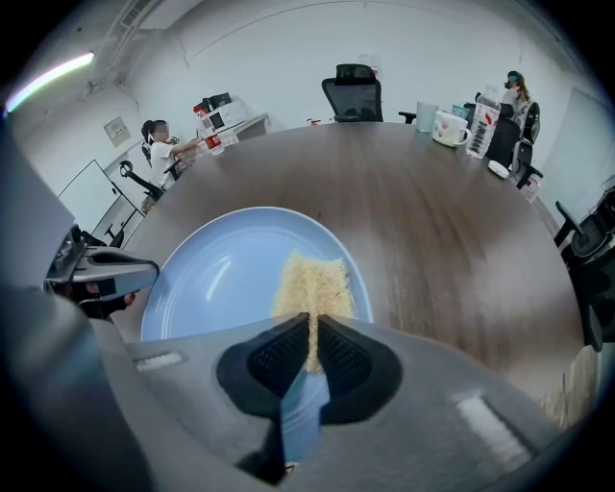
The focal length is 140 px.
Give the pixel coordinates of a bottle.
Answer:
[482, 130]

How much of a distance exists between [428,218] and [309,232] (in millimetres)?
164

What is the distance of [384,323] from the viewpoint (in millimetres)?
108

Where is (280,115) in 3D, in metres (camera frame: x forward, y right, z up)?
(1.958, -0.475, 2.062)

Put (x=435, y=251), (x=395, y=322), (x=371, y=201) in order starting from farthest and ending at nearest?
(x=371, y=201)
(x=435, y=251)
(x=395, y=322)

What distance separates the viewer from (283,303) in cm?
12.4

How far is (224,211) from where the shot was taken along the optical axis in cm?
25.2

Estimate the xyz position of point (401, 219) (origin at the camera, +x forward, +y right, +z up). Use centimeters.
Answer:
(17.2, 12.2, 2.7)

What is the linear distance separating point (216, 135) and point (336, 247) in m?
0.757

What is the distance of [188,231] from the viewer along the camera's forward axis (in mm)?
244

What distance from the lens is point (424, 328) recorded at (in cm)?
9.7

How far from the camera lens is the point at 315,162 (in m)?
0.300

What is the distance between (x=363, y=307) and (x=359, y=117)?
40.70 inches

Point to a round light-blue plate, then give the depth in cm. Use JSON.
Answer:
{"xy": [227, 275], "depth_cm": 16.0}

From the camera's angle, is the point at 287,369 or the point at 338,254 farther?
the point at 338,254

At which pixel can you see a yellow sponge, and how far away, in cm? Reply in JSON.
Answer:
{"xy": [309, 284], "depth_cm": 12.7}

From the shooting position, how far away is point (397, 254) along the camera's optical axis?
14.5cm

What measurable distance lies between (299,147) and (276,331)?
44.3cm

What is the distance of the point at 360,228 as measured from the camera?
0.573 ft

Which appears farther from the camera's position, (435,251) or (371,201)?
(371,201)
